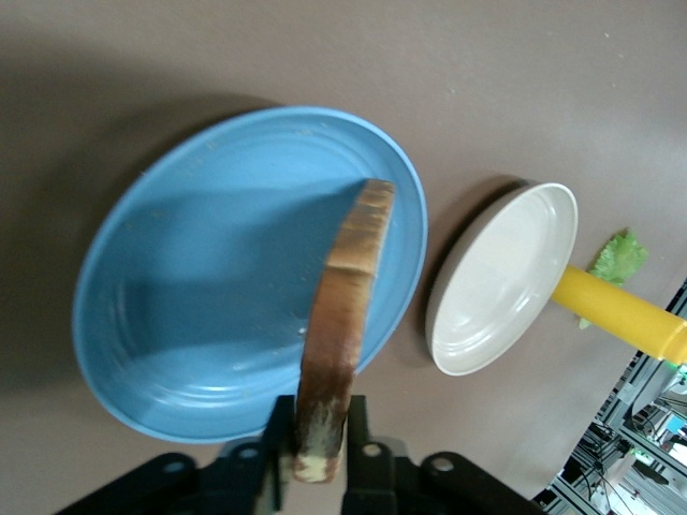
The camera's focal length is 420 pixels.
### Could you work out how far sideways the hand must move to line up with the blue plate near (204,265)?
Left by 6.1 cm.

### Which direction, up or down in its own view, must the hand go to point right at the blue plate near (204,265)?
Up.

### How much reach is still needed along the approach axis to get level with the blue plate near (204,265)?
~4.8 cm.

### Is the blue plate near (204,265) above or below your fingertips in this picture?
Above.

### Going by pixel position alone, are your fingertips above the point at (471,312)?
No.

